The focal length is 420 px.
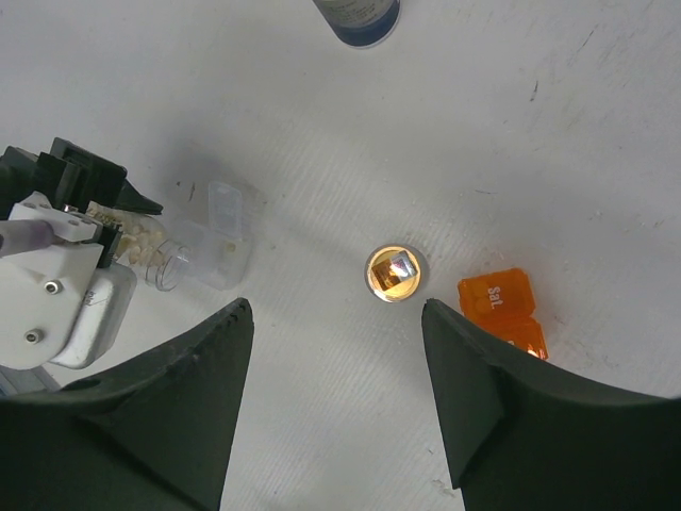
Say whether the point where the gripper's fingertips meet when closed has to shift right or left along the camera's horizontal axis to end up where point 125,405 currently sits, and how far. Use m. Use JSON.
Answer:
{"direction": "left", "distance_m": 0.031}

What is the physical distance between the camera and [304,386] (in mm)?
308

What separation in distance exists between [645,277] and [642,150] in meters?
0.073

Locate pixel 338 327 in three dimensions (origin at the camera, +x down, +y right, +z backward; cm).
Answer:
(5.0, -0.2, -29.9)

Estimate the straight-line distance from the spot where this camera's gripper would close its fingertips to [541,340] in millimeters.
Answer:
147

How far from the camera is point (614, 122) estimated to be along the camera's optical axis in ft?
0.794

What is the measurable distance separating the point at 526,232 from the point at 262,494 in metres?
0.273

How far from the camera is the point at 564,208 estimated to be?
0.251 m

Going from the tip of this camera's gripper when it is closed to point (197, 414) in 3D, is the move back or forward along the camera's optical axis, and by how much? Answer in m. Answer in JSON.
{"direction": "back", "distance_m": 0.058}

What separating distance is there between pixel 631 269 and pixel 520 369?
0.204 meters

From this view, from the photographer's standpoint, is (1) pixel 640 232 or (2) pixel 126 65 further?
(2) pixel 126 65

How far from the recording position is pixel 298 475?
308 millimetres

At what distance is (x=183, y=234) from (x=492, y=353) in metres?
0.306

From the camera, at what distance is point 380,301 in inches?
11.38

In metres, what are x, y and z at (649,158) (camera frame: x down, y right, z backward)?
(-0.058, 0.177, -0.236)

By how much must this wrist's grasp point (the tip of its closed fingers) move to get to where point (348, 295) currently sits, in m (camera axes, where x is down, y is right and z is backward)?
(0.009, 0.006, -0.147)

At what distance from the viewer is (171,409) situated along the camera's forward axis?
0.078 m

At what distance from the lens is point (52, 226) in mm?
169

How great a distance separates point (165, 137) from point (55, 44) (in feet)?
0.572

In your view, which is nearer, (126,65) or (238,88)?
(238,88)

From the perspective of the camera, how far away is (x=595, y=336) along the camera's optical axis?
0.800 feet

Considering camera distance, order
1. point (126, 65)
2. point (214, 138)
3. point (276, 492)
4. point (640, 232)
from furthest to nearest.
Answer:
point (126, 65) > point (214, 138) > point (276, 492) > point (640, 232)

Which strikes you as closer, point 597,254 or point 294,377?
point 597,254

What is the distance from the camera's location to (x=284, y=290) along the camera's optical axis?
0.314 meters

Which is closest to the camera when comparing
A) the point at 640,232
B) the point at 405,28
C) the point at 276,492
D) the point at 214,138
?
the point at 640,232

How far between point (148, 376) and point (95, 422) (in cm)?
2.5

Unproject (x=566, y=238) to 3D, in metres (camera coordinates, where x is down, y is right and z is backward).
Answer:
(-0.012, 0.136, -0.250)
